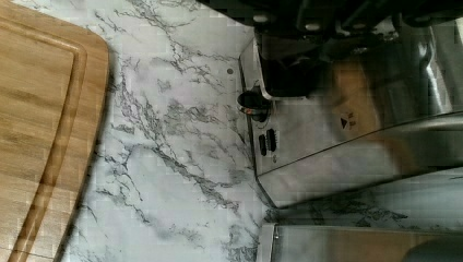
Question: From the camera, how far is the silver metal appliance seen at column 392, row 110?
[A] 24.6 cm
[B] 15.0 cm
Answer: B

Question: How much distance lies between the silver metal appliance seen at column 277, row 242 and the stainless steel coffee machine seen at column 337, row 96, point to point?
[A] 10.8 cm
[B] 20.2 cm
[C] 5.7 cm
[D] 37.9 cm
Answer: A

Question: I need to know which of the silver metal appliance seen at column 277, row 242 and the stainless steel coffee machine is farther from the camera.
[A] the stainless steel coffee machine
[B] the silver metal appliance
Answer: B

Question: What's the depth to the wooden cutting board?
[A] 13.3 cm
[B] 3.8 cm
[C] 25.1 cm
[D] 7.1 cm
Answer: C

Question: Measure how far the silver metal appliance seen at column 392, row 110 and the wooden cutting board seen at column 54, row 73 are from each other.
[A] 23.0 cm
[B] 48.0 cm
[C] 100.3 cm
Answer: A

